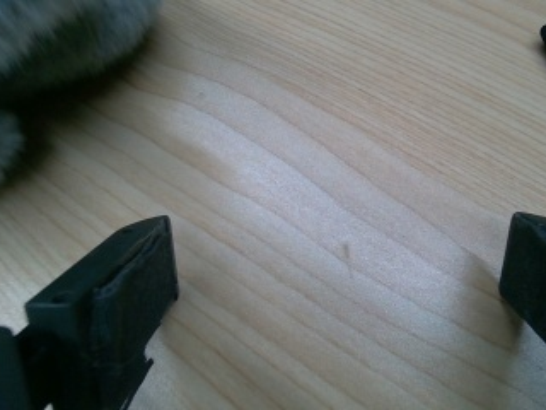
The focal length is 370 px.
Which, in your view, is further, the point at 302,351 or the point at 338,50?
the point at 338,50

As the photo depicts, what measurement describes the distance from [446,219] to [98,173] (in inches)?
4.25

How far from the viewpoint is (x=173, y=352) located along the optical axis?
0.095 meters

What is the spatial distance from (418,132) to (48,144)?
0.123 meters

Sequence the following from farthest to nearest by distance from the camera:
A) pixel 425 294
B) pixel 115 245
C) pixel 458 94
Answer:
pixel 458 94, pixel 425 294, pixel 115 245

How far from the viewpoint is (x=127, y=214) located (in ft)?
0.375

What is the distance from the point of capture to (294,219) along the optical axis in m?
0.109

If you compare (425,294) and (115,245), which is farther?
(425,294)

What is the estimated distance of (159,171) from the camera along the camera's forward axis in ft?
0.395

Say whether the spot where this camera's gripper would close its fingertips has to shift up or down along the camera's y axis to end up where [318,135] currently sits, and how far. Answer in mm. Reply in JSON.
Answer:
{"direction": "up", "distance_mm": 29}

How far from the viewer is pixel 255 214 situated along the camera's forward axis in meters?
0.111

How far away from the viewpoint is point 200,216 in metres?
0.112

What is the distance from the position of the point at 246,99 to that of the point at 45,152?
68 millimetres

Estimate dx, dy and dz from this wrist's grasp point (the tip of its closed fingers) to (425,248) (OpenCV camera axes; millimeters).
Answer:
(24, 6, -10)

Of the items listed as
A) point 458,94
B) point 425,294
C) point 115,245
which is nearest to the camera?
point 115,245

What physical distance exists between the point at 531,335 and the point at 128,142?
5.15 inches

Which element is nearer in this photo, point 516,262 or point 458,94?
point 516,262

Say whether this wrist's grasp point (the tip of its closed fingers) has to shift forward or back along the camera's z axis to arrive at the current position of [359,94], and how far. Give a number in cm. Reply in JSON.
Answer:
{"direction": "forward", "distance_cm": 1.9}

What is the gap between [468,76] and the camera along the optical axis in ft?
0.428

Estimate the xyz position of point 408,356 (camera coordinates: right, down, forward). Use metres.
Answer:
(0.034, 0.037, 0.089)

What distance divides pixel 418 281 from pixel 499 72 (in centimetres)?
8.9

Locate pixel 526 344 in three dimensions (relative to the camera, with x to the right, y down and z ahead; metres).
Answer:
(0.064, 0.035, 0.087)

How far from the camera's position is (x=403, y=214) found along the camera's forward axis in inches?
4.20

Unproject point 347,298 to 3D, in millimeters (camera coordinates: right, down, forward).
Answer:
(20, 25, 97)

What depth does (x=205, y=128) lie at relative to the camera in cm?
12.7

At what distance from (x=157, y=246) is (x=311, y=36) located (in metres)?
0.109

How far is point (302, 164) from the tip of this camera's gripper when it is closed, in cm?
2.2
